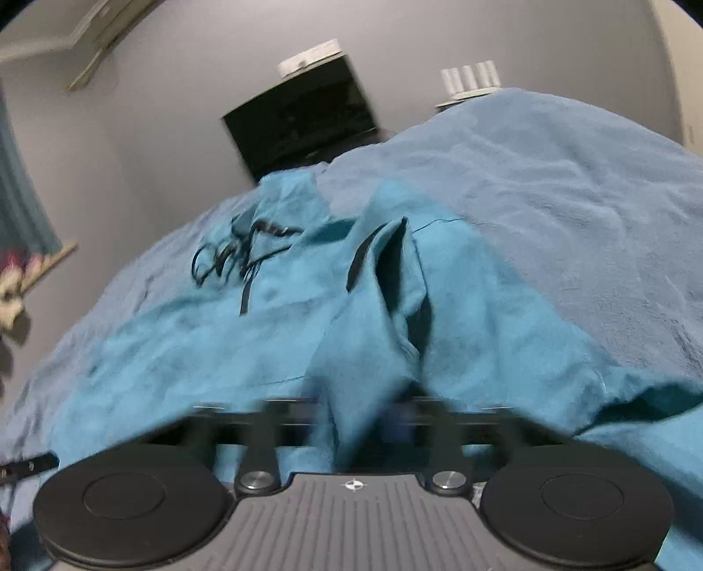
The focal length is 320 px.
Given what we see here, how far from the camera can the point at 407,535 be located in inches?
1.76

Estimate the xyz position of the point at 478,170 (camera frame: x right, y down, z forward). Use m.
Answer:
(0.196, -0.196, 0.438)

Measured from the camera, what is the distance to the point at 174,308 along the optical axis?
1.576 ft

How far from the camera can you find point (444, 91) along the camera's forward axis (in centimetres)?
137.5

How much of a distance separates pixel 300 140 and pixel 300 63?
485mm

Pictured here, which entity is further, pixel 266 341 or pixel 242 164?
pixel 242 164

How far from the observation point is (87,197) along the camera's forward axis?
5.576ft

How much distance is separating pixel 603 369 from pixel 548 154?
35.7 centimetres

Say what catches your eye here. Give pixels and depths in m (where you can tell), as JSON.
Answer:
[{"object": "blanket", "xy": [571, 211], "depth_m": 0.262}, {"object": "drawstrings", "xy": [244, 263], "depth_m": 0.455}, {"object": "hoodie", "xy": [219, 333]}]

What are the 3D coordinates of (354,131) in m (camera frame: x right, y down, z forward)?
(0.039, -0.870, 1.541)

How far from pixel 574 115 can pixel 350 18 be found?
5.013 ft

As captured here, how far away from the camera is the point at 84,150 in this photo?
1.645m

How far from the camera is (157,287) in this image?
0.655 metres

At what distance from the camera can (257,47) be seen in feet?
4.706

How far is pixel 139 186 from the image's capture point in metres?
2.097

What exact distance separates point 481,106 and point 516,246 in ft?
1.494

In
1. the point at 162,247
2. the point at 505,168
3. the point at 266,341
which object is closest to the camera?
the point at 266,341

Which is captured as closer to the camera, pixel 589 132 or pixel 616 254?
pixel 616 254
